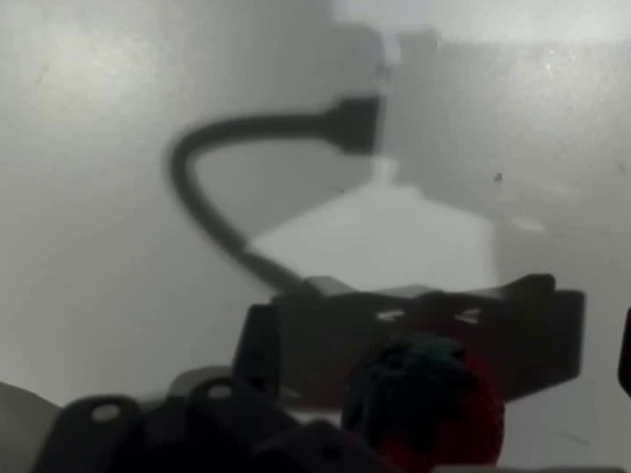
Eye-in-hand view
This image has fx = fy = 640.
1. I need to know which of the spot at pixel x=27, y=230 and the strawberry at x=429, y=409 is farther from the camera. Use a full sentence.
In this photo, of the spot at pixel x=27, y=230 and the strawberry at x=429, y=409, the more distant one is the spot at pixel x=27, y=230.
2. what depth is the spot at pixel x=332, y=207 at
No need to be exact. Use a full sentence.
The spot at pixel x=332, y=207 appears at a camera distance of 185 millimeters.
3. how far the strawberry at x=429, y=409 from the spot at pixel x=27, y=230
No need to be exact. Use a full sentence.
The 3D distance between the strawberry at x=429, y=409 and the spot at pixel x=27, y=230 comes to 123 millimeters.
